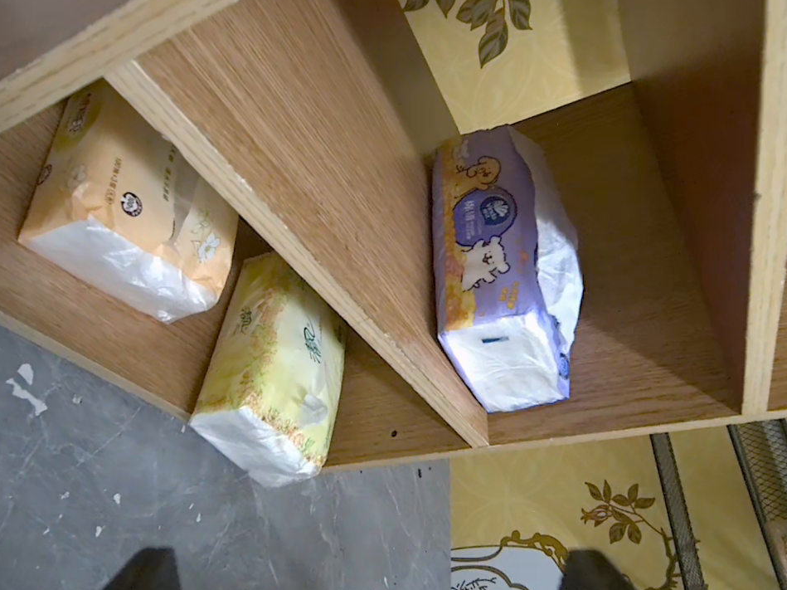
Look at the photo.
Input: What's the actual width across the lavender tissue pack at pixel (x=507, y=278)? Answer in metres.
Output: 0.075
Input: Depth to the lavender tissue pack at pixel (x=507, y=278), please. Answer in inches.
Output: 11.3
